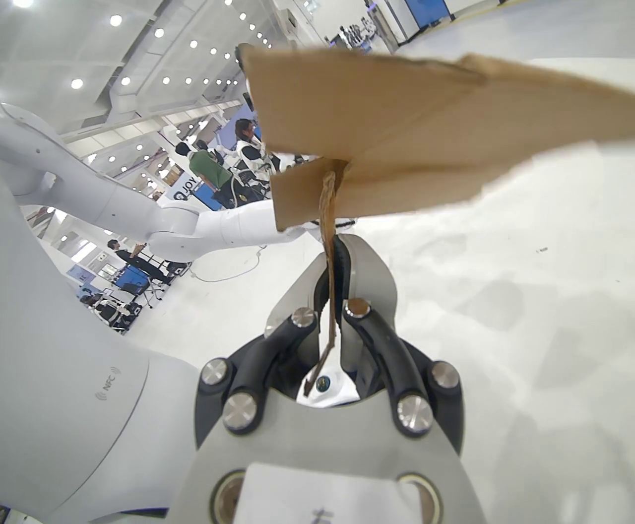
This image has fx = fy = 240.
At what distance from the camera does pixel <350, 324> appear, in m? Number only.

0.085

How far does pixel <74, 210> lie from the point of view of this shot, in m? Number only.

0.379

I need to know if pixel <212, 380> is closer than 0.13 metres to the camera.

yes

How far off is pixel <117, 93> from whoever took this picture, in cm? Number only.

494.2

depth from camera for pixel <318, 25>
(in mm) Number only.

5498

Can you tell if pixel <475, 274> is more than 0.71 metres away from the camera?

no

